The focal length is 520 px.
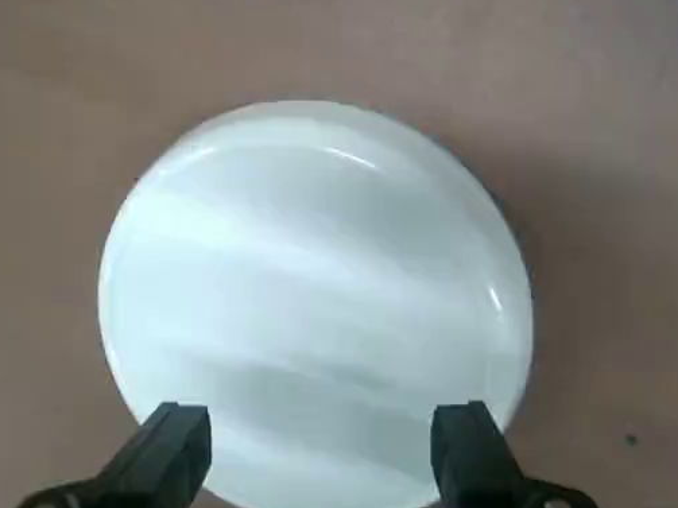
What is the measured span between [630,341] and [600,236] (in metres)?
0.043

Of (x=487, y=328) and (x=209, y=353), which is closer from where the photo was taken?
(x=487, y=328)

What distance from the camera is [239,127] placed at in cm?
18.1

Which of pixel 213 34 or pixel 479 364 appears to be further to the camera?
pixel 213 34

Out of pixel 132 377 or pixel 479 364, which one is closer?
pixel 479 364

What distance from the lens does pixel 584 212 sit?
18.7 cm

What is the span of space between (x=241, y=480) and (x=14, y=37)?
0.208 metres

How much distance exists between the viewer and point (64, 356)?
259mm

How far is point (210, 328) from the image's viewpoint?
0.658 ft

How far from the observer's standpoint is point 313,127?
0.175 meters

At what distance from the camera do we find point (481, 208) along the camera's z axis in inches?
6.93

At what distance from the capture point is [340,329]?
18.8 centimetres

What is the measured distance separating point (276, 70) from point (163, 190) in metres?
0.062

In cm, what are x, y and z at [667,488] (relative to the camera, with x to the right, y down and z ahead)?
(13.4, 9.5, 20.6)

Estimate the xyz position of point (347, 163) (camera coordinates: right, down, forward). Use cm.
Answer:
(0.3, -3.0, 17.2)

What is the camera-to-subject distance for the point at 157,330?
207 mm

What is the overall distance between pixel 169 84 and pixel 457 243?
0.132 m

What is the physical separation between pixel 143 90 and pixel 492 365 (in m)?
0.173

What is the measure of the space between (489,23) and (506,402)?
13.4cm

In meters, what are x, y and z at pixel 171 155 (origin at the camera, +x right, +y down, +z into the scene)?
(-0.060, -0.036, 0.190)

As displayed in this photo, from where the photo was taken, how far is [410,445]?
0.636 ft
